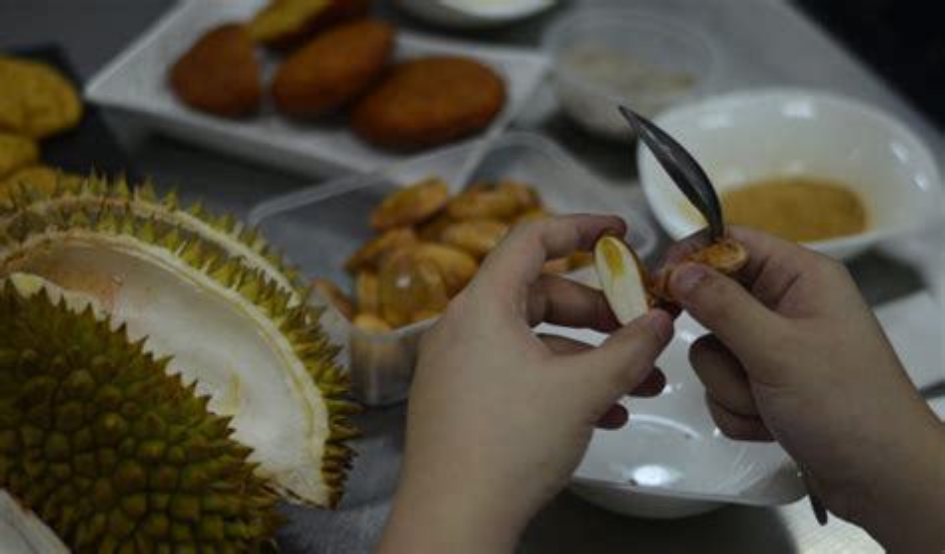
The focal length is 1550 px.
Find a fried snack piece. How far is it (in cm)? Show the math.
Pixel: (429, 102)
Edge pixels: (353, 122), (503, 84)
Span in pixels = √((503 - 353)² + (122 - 84)²) = 155 px
Physical span ≈ 8.7 cm
Depth = focal length · physical span / span in pixels = 1550 · 8.7 / 155 = 87.0 cm
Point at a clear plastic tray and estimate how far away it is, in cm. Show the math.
Pixel: (353, 202)
Edge pixels: (306, 274), (585, 170)
Span in pixels = √((585 - 306)² + (274 - 170)²) = 298 px
Physical span ≈ 15.9 cm
Depth = focal length · physical span / span in pixels = 1550 · 15.9 / 298 = 82.7 cm
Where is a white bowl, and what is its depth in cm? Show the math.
Pixel: (678, 451)
Edge pixels: (543, 331), (802, 497)
Span in pixels = √((802 - 543)² + (497 - 331)²) = 308 px
Physical span ≈ 14.0 cm
Depth = focal length · physical span / span in pixels = 1550 · 14.0 / 308 = 70.5 cm
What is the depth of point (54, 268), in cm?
64.8
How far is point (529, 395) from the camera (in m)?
0.58
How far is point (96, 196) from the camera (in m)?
0.67
